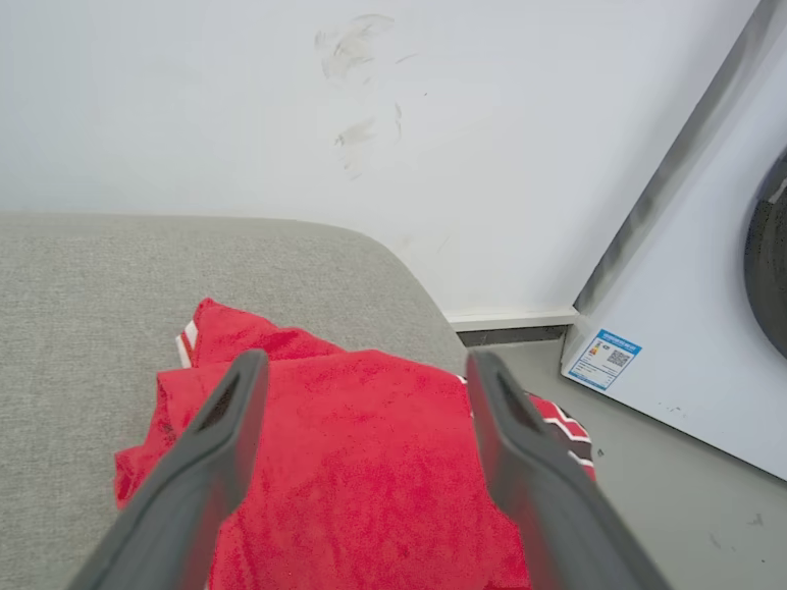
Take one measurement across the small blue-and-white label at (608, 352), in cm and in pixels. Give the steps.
Actual size: about 9.9 cm
Endpoints: (587, 382), (621, 337)
Apparent size = sqrt((621 - 587)^2 + (382 - 337)^2) = 56 px
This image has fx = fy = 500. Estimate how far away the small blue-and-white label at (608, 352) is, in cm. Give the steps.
Distance = focal length * actual size / apparent size = 500 * 9.9 / 56 = 88.4 cm
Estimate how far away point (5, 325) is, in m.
0.26
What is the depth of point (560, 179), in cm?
72.8
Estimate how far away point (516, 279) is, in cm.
84.6
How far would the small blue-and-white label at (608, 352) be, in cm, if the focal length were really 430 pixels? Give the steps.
Distance = focal length * actual size / apparent size = 430 * 9.9 / 56 = 76.0 cm
